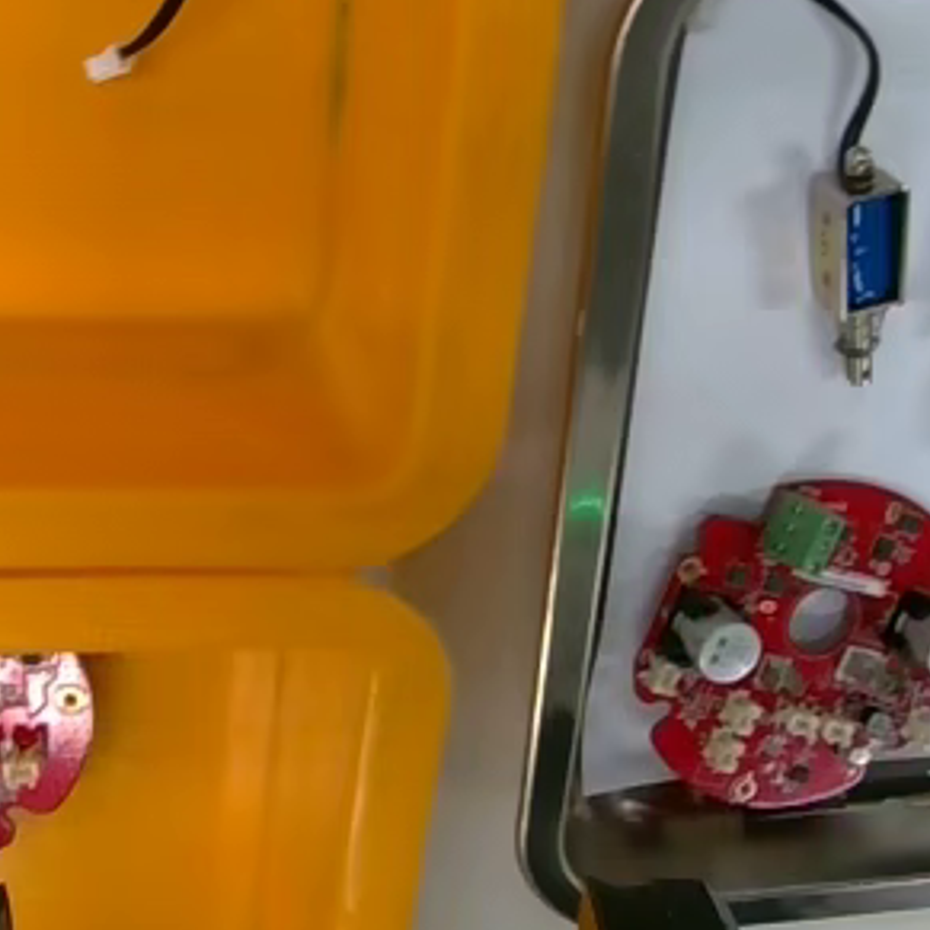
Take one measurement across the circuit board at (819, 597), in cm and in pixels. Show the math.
Actual size: about 9.0 cm
Opposite edges: (744, 802), (861, 484)
Apparent size = sqrt((861 - 744)^2 + (802 - 484)^2) = 339 px
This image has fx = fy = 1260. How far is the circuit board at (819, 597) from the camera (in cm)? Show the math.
Depth = focal length * actual size / apparent size = 1260 * 9.0 / 339 = 33.5 cm
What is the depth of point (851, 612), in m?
0.318
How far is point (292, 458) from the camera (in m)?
0.223
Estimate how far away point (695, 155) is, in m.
0.269
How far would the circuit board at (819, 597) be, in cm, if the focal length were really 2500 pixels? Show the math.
Depth = focal length * actual size / apparent size = 2500 * 9.0 / 339 = 66.4 cm
